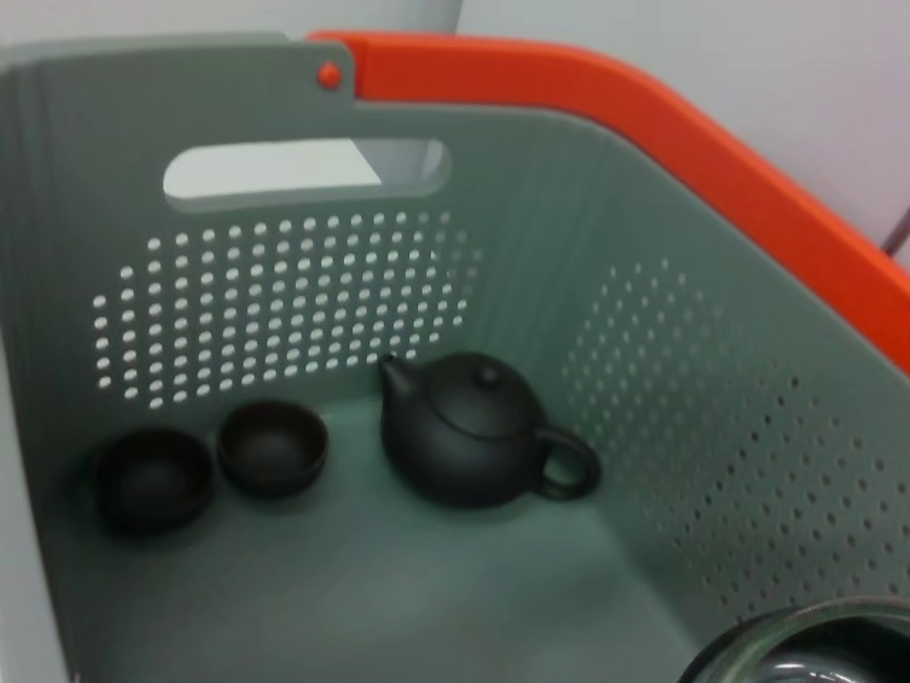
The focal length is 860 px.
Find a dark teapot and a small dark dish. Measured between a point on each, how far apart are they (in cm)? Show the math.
Dark teapot: pixel (469, 437), depth ≈ 37.7 cm
Small dark dish: pixel (273, 441), depth ≈ 38.6 cm
Offset across the image ≈ 8.8 cm
Depth offset = 38.6 - 37.7 = 0.9 cm
Total distance = √(offset across the image² + depth offset²) = √(8.8² + 0.9²) = 8.8 cm
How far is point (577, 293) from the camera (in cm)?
39.2
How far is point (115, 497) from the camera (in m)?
0.351
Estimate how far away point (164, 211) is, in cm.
30.6
